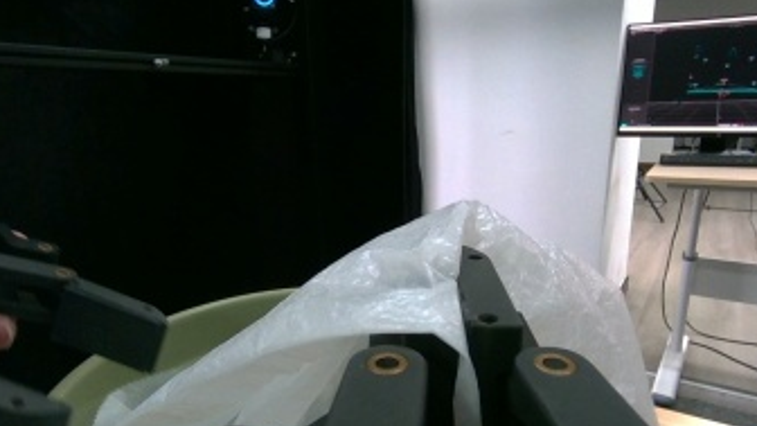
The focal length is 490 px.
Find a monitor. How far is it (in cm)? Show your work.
Position in the image: (731, 75)
Edge pixels: (739, 17), (742, 134)
Apparent span = sqrt((742 - 739)**2 + (134 - 17)**2) = 117 px
True span ~ 34.7 cm
Depth = focal length * true span / apparent span = 490 * 34.7 / 117 = 145.3 cm
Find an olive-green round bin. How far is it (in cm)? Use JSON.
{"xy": [203, 325], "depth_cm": 30.8}
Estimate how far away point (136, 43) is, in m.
1.154
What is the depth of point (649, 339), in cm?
194.0
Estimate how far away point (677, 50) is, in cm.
154.4
